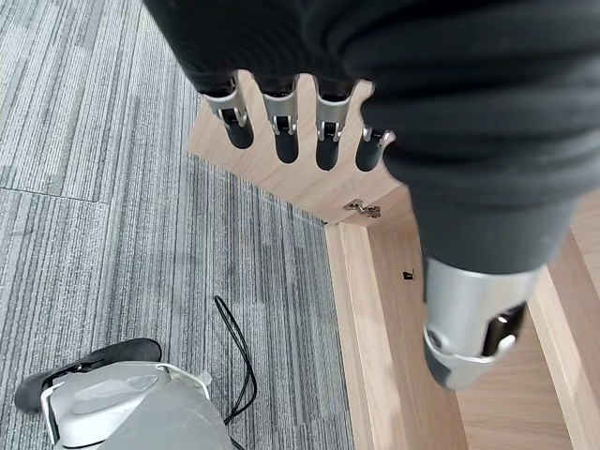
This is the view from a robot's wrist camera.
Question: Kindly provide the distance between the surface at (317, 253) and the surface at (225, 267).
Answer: Approximately 26.7cm

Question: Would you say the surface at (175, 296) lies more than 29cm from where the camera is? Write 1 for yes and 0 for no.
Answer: 1

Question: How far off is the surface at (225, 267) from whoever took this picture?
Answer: Approximately 64.6cm

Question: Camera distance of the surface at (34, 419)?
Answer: Approximately 41.2cm

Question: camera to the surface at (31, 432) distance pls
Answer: Approximately 40.6cm

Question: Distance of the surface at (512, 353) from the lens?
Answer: Approximately 71.5cm

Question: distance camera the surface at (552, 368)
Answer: Approximately 40.1cm

